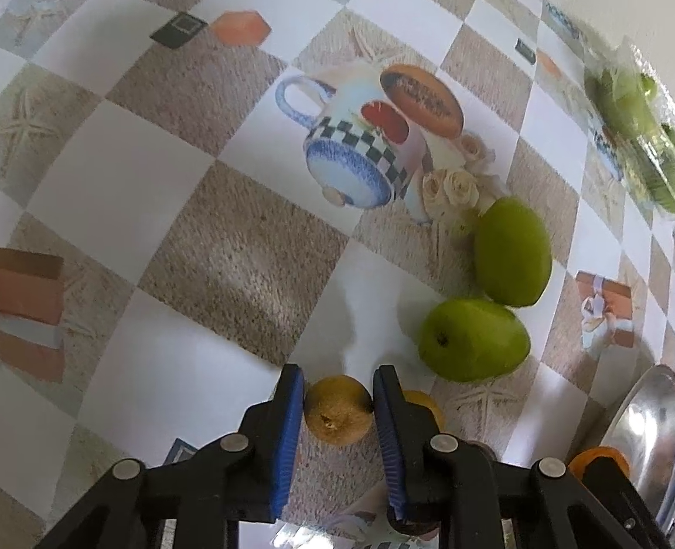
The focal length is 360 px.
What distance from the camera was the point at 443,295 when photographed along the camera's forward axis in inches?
6.53

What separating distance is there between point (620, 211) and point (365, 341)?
10.04 inches

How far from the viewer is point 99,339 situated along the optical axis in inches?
4.59

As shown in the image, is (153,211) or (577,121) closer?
(153,211)

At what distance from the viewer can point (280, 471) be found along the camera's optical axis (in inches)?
2.90

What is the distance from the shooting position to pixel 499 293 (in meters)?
0.151

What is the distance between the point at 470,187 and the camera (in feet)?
0.583

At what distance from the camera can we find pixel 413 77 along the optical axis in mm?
176

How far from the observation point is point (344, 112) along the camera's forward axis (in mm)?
160

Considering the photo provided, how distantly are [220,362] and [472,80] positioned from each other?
0.693 feet

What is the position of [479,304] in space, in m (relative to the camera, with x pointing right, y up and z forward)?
(0.058, -0.012, 0.139)

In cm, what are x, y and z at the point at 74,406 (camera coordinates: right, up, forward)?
(-10.5, -5.2, 10.9)

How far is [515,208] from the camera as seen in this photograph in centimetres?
15.1

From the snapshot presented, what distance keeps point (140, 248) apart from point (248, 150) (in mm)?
61

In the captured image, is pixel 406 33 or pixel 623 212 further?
pixel 623 212

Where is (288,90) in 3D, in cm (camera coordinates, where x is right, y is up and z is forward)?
(-2.3, 8.7, 15.3)

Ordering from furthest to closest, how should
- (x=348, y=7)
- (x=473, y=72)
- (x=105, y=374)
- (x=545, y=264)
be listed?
(x=473, y=72), (x=348, y=7), (x=545, y=264), (x=105, y=374)

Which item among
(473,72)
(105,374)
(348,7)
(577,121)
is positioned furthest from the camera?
(577,121)

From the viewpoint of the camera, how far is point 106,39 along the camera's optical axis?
0.126 meters

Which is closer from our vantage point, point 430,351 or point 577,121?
point 430,351

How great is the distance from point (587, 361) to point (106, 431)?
0.278 metres

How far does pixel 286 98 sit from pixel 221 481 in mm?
153

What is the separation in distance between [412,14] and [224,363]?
228mm
